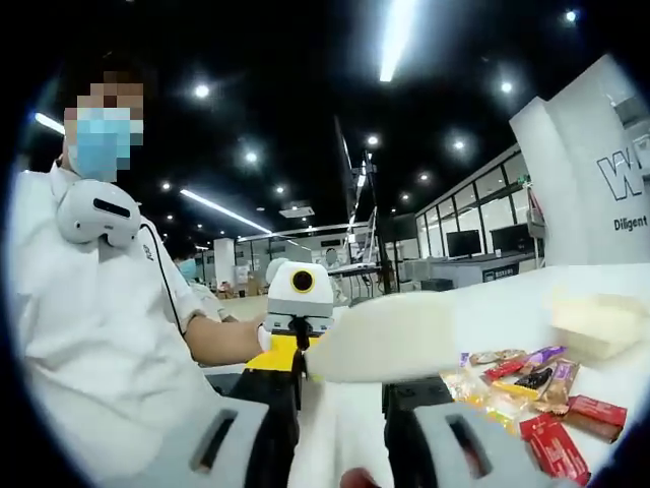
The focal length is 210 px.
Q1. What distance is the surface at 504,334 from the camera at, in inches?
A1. 9.8 in

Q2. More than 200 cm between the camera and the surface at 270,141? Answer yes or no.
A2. Yes

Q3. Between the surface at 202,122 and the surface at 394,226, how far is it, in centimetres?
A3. 301.4 cm

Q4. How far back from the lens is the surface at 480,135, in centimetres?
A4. 251.7 cm

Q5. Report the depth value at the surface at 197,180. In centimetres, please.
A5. 315.1 cm

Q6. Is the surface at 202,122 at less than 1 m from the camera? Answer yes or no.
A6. No

